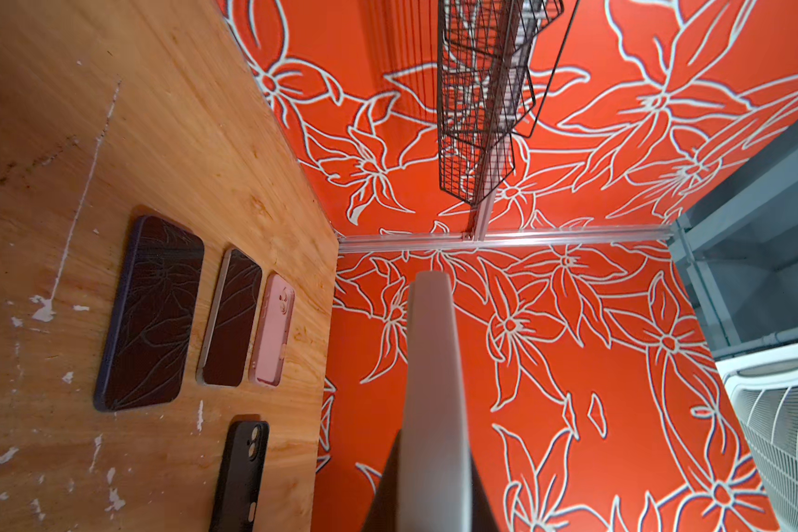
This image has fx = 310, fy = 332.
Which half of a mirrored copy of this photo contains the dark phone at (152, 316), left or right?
right
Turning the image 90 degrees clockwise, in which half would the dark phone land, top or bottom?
top
